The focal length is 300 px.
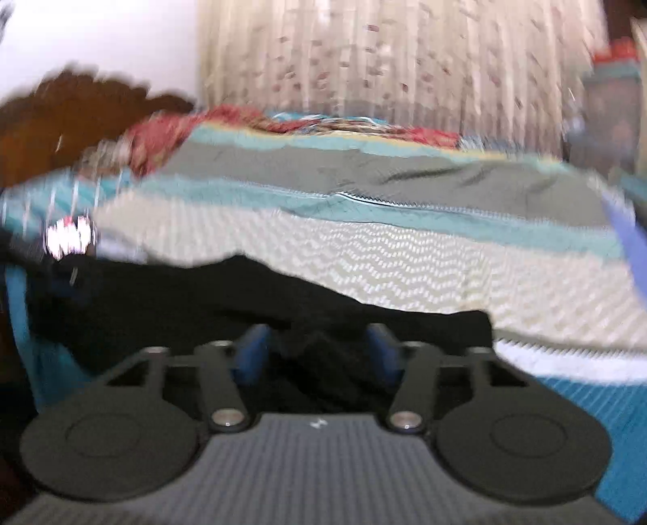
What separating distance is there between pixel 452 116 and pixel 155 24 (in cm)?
163.4

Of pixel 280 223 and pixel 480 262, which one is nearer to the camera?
pixel 480 262

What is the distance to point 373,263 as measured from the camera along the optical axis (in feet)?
1.409

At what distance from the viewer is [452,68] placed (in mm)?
1061

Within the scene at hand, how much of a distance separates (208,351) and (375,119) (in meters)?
1.447

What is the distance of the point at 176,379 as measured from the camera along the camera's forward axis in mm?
74

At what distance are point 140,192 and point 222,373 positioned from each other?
107.1 centimetres

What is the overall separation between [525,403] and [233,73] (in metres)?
1.905

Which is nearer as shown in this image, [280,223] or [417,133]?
[280,223]

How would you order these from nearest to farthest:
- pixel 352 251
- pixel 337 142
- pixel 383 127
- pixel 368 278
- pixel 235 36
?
pixel 368 278
pixel 352 251
pixel 337 142
pixel 383 127
pixel 235 36

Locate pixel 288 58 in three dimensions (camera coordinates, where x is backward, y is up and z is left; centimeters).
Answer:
(-133.5, 105.5, 14.6)

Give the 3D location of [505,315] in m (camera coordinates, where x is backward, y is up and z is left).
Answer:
(-0.288, -0.066, -0.214)

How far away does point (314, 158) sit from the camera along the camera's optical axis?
2.775 ft

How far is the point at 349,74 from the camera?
1.267 meters

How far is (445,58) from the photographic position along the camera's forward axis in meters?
1.051

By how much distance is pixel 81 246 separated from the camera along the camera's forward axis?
507mm

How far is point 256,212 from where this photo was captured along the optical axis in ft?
2.218

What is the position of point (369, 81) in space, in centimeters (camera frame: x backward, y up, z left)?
(-125.3, 84.5, -25.5)

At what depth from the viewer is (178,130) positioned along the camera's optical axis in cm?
112.3

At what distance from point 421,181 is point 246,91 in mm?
1328

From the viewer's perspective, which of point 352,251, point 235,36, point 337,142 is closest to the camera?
point 352,251

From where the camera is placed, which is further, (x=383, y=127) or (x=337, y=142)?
(x=383, y=127)

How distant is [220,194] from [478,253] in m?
0.667
